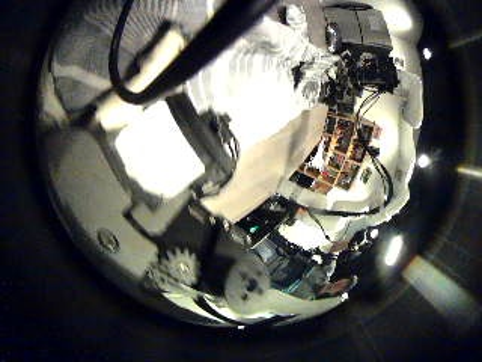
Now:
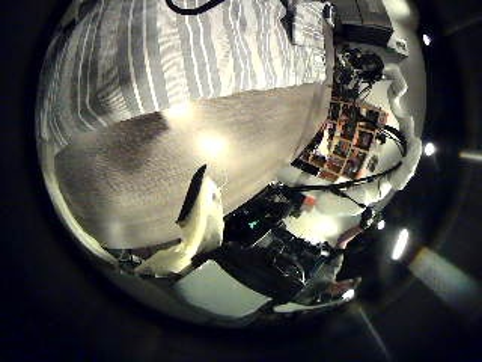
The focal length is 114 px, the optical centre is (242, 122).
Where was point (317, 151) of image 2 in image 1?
[312, 163]
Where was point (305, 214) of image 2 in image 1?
[298, 223]
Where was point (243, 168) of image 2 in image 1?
[254, 187]
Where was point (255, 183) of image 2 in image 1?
[260, 196]
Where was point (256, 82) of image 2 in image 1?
[270, 133]
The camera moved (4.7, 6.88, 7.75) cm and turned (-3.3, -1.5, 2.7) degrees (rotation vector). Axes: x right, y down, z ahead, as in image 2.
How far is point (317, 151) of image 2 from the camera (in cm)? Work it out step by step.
Match in image 1: (312, 163)
Lens distortion: too large to triangulate
Depth by eye ≈ 145.4 cm
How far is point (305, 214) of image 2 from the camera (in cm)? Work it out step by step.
Match in image 1: (298, 223)
Lens distortion: too large to triangulate
Depth by eye ≈ 235.1 cm
